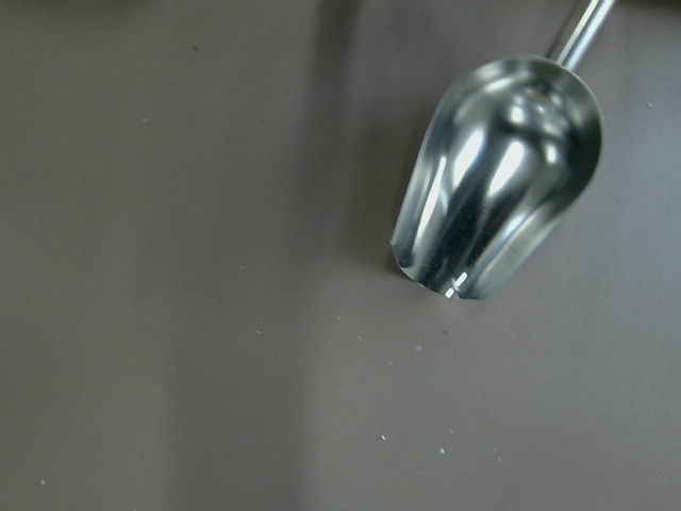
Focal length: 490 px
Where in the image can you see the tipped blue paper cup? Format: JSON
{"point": null}
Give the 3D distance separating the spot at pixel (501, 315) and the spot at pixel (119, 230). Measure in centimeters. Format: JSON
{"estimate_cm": 25.8}
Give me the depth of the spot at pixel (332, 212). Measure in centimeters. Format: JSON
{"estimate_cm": 32.4}
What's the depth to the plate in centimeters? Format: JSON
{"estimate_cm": null}
